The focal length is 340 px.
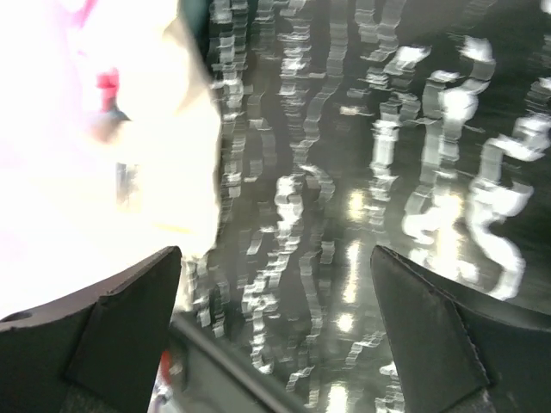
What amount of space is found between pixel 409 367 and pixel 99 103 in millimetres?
494

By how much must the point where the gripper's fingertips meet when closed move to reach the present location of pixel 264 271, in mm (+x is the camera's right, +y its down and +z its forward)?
(-13, 44, 200)

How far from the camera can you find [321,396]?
29.2 cm

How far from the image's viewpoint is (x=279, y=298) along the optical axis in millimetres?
332

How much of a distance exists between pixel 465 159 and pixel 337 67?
12.7cm

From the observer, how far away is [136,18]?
1.168 feet

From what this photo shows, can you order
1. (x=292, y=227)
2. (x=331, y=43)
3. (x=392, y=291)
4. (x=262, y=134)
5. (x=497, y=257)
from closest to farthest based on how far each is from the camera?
(x=392, y=291)
(x=497, y=257)
(x=331, y=43)
(x=292, y=227)
(x=262, y=134)

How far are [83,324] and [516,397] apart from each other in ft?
0.296

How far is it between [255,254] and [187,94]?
20.1 cm

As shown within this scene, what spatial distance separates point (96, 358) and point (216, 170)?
343 millimetres

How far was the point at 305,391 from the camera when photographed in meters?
0.308

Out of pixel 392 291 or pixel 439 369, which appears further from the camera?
pixel 392 291

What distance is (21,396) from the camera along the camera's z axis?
0.200 ft

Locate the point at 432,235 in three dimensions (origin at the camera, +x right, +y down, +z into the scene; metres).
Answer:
(0.098, 0.016, 0.214)

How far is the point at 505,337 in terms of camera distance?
0.062 metres

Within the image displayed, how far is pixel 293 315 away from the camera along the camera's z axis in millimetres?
317

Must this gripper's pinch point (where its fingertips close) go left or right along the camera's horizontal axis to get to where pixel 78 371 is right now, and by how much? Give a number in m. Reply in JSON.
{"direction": "left", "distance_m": 0.042}

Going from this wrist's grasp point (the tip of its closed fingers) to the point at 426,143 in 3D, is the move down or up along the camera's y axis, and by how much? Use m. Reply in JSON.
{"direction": "up", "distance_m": 0.062}

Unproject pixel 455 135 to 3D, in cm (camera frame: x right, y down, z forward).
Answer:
(10.6, -4.5, 20.1)

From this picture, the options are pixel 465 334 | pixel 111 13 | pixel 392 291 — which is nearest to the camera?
pixel 465 334

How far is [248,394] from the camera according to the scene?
377 mm

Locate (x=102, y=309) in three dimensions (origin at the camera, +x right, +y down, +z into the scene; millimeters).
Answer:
(-44, 25, 83)

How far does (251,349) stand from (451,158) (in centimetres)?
28.4

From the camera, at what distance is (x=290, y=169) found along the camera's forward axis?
0.314 metres

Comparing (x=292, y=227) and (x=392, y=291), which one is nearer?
(x=392, y=291)

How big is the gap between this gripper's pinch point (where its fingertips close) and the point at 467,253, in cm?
12.4
